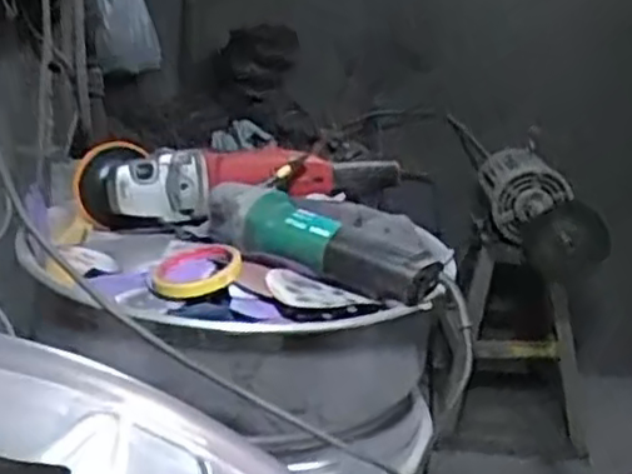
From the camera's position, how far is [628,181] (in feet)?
7.296

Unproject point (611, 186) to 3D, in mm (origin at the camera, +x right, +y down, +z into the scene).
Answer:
(807, -137, 2230)

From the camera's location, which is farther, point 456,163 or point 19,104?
point 456,163

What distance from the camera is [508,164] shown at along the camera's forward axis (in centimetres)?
195.3

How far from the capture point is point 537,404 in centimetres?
218.0

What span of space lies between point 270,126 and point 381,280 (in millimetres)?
1202

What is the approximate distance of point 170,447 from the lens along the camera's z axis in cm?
45.0

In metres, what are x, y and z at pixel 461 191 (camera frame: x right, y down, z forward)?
(0.350, -0.109, 1.966)

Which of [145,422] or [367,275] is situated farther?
[367,275]

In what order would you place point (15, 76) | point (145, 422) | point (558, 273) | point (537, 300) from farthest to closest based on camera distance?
point (537, 300), point (558, 273), point (15, 76), point (145, 422)

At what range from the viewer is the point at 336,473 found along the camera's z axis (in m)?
0.830

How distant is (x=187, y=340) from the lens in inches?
28.77

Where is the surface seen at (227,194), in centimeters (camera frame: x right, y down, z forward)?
(-9.5, -4.5, 86.1)

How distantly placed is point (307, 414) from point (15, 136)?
666 millimetres

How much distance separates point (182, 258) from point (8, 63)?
0.462 m

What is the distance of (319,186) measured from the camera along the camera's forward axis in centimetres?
103.9

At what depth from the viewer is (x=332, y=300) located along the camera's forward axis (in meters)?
0.793

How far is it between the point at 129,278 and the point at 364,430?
0.942 feet

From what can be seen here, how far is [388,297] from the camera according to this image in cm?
80.3

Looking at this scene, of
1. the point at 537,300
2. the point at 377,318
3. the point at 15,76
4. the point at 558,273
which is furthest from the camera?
the point at 537,300

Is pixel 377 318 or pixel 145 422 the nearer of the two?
pixel 145 422

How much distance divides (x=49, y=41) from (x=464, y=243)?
1.129 m

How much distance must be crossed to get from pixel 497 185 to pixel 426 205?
0.573 ft
